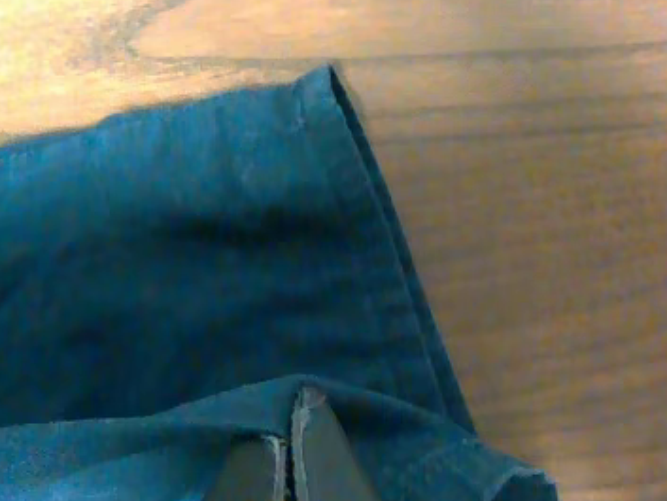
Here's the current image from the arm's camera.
**Question:** Which of these two is further from the camera: the surface at (358, 492), the surface at (80, 275)? Tell me briefly.
**Answer:** Looks like the surface at (80, 275).

**Question:** From this vantage point, how far off is the surface at (233, 174)? Tell me briefly.
**Answer:** About 7.8 in from the camera.

**Question:** Tell me how far into the scene the surface at (138, 112) sits, measured from the camera. Tell me briefly.
**Answer:** Its depth is about 8.3 in.

**Question:** How far is the surface at (21, 307) from me, looking through this camera? Tell me briefly.
**Answer:** I'd say 7.7 in.

**Question:** How distant is the surface at (526, 326) from the surface at (358, 492)? Tell me briefly.
**Answer:** ~5.1 in

**Question:** If I'm looking through this camera, how far away is the surface at (477, 424)? Tell me briefly.
**Answer:** It's 7.2 in away.

**Question:** How far back from the lens is the surface at (526, 326)? Tell me briefly.
**Answer:** It's roughly 7.4 in from the lens.

